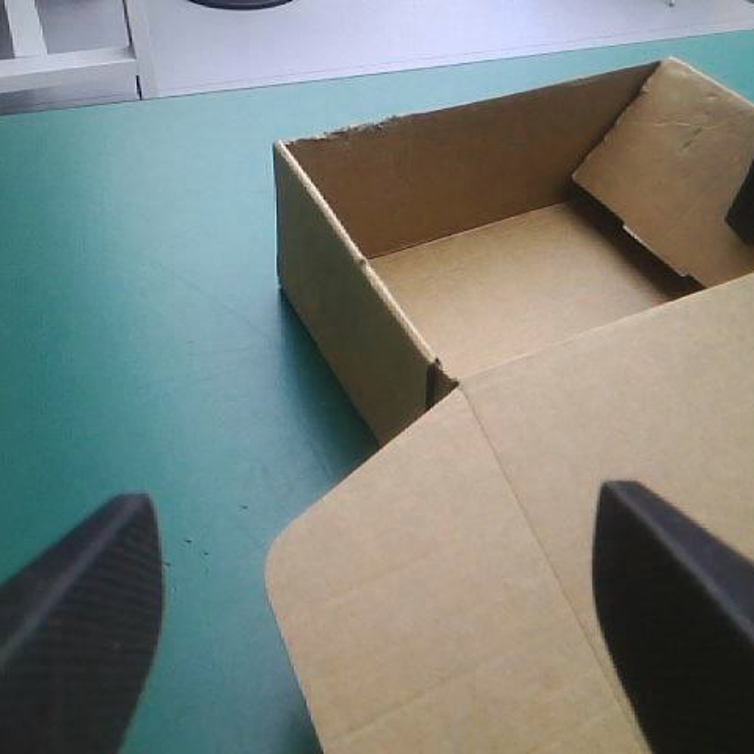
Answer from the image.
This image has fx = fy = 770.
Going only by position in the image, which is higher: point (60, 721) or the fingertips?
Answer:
The fingertips are higher in the image.
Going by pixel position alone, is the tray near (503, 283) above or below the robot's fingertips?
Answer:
In the image, the tray near (503, 283) is above the robot's fingertips.
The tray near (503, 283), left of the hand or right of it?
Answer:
The tray near (503, 283)? right.
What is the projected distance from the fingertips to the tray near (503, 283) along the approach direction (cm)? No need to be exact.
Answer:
About 38 centimeters along the axis.
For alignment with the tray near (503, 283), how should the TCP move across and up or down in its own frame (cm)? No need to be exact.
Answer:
Shift 9 centimeters to the right and 7 centimeters down.
